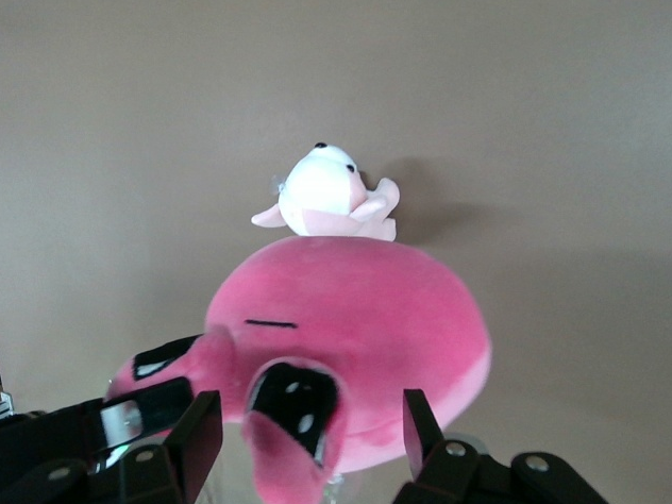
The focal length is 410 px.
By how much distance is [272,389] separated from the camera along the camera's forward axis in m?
0.149

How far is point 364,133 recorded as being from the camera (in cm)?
58.5

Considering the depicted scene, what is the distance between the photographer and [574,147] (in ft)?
1.538

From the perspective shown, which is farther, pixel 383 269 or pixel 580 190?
pixel 580 190

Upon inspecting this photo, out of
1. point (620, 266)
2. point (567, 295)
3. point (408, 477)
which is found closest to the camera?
point (620, 266)

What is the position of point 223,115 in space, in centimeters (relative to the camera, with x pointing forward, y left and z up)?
(69.5, 18.9, 23.0)

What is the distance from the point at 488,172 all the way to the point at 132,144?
67.6cm

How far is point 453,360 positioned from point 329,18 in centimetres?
55.8

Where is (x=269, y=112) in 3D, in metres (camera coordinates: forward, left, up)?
(0.652, 0.105, 0.221)

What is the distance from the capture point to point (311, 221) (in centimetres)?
45.8

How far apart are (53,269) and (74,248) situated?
126 millimetres

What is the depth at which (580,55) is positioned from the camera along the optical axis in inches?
17.71

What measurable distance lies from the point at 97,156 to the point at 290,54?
521 mm

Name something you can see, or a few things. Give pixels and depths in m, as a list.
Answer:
- toy [357,317]: 0.164 m

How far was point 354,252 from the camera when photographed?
185 mm

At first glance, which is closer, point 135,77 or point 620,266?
point 620,266

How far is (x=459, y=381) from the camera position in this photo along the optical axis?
16.4 centimetres

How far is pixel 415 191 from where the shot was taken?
22.34 inches
